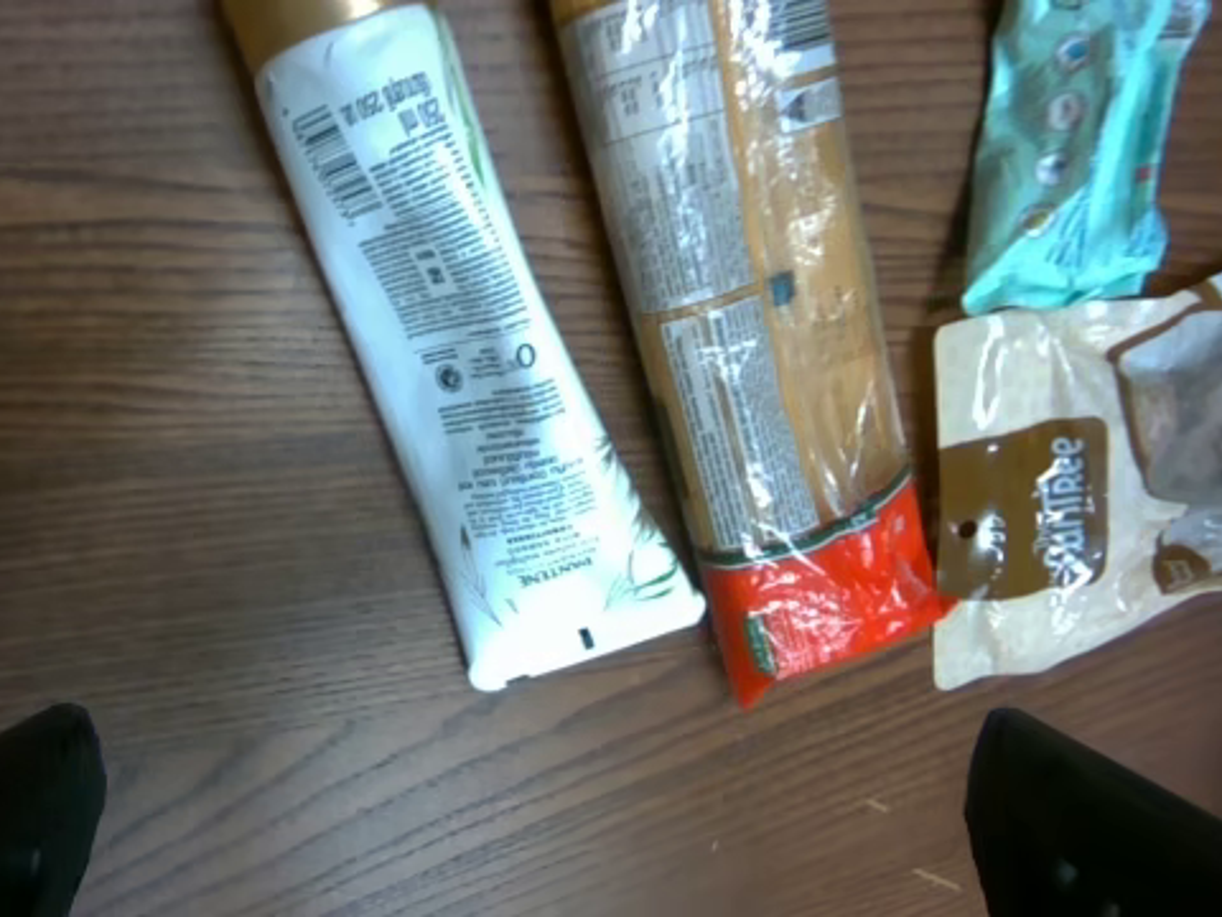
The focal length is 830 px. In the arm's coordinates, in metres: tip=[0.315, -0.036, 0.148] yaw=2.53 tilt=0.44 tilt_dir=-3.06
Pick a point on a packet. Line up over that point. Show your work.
Packet: pixel (1139, 408)
Going straight down, the gripper lands at: (336, 481)
Offset right in the picture ≈ 0.297 m
Offset up in the picture ≈ 0.015 m
Picture right, in the arm's axes = (cos(yaw), sin(yaw)) = (cos(2.53), sin(2.53)) = (-0.819, 0.574)
Picture up, in the arm's axes = (-sin(yaw), cos(yaw)) = (-0.574, -0.819)
Move = offset right · picture right + offset up · picture up = 0.297 · (-0.819, 0.574) + 0.015 · (-0.574, -0.819) = (-0.252, 0.158) m
Goal = tip + move = (0.315, -0.036) + (-0.252, 0.158) = (0.063, 0.122) m
Distance to move = √((-0.252)² + 0.158²) = 0.297 m
Already lined up (within 0.02 m)? 0.297 ≥ 0.02, so no
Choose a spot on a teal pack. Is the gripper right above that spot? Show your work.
Teal pack: pixel (1065, 245)
Going straight down, the gripper lands at: (336, 481)
Offset right in the picture ≈ 0.246 m
Offset up in the picture ≈ 0.074 m
Picture right, in the arm's axes = (cos(yaw), sin(yaw)) = (cos(2.53), sin(2.53)) = (-0.819, 0.574)
Picture up, in the arm's axes = (-sin(yaw), cos(yaw)) = (-0.574, -0.819)
Move = offset right · picture right + offset up · picture up = 0.246 · (-0.819, 0.574) + 0.074 · (-0.574, -0.819) = (-0.244, 0.081) m
Goal = tip + move = (0.315, -0.036) + (-0.244, 0.081) = (0.071, 0.045) m
Distance to move = √((-0.244)² + 0.081²) = 0.257 m
Lined up (within 0.02 m)? 0.257 ≥ 0.02, so no
